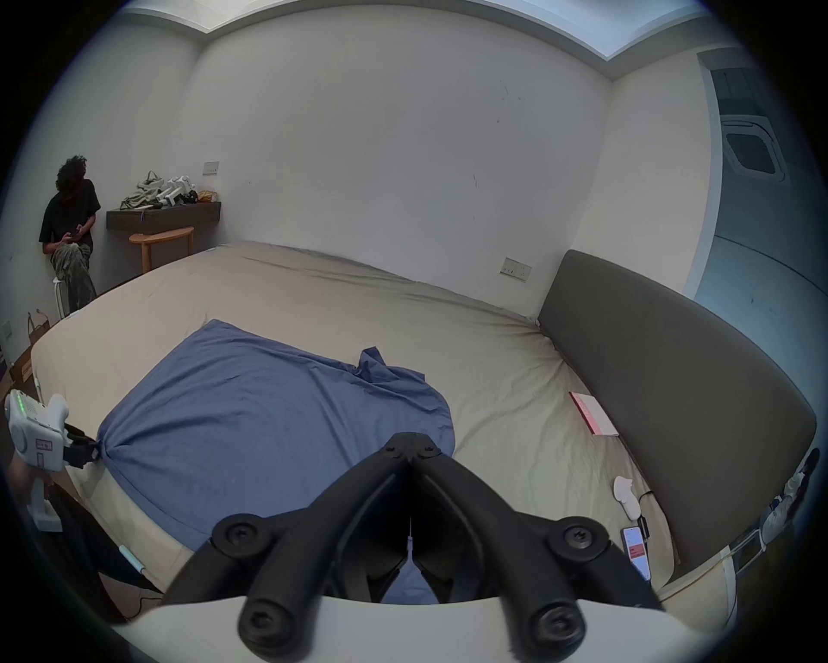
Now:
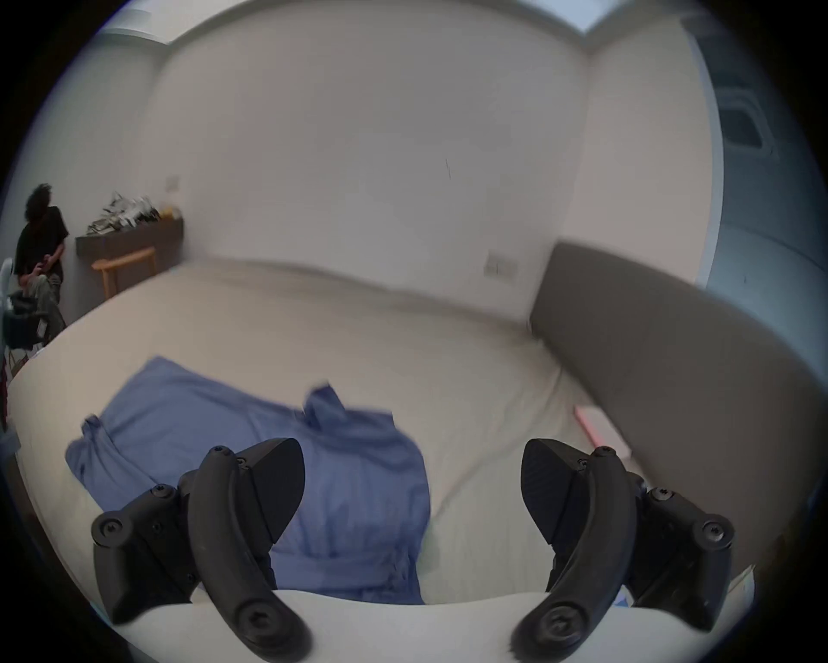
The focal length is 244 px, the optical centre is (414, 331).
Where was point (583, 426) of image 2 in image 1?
[577, 404]
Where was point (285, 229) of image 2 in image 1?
[323, 220]
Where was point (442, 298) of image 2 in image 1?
[460, 292]
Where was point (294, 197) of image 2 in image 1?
[333, 192]
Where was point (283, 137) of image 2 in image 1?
[325, 135]
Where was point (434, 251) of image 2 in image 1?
[456, 250]
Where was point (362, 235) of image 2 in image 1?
[393, 231]
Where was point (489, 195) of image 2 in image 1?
[508, 204]
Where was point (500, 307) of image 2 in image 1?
[512, 304]
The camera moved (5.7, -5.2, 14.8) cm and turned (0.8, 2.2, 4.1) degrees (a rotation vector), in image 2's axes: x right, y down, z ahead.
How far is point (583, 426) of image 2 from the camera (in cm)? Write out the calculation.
Same point in image 1: (577, 404)
Lens distortion: too large to triangulate
Depth by eye: about 59.5 cm
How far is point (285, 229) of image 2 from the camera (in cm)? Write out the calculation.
Same point in image 1: (323, 220)
Lens distortion: too large to triangulate
Depth by eye: about 111.8 cm
